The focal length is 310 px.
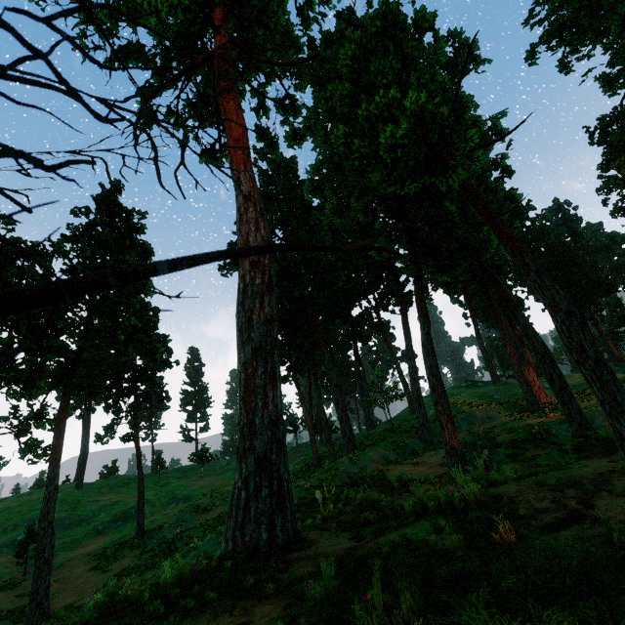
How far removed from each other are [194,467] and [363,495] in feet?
208

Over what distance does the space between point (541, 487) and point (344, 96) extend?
13.6m

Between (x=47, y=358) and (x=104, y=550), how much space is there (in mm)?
19099

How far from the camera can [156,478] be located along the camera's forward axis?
52062 mm

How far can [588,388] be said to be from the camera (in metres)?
27.7

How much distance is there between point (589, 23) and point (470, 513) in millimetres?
22114

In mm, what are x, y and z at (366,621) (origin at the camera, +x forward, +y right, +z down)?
(2693, 467, 2664)

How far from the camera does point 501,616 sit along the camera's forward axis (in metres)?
2.41

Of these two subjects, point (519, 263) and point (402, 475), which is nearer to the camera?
point (519, 263)

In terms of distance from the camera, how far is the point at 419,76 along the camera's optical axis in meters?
12.4

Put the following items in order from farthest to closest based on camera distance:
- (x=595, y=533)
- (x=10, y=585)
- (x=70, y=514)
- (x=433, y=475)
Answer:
(x=70, y=514) → (x=10, y=585) → (x=433, y=475) → (x=595, y=533)

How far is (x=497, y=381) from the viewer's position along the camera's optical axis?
142ft

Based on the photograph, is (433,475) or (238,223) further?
(433,475)

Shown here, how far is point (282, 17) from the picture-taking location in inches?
757

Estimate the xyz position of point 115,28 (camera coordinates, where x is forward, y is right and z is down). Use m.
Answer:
(10.98, -6.92, -9.97)

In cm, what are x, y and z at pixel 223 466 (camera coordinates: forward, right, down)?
(5825, -1666, 2867)

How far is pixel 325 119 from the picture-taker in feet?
47.5

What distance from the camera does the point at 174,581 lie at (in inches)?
213

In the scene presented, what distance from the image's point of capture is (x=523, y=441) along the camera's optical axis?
15.2 m

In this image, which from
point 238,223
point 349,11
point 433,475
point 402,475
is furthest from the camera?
point 349,11

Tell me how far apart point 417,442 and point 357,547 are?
17.9 metres

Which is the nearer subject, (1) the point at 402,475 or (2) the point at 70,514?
(1) the point at 402,475

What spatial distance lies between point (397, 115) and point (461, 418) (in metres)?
26.7
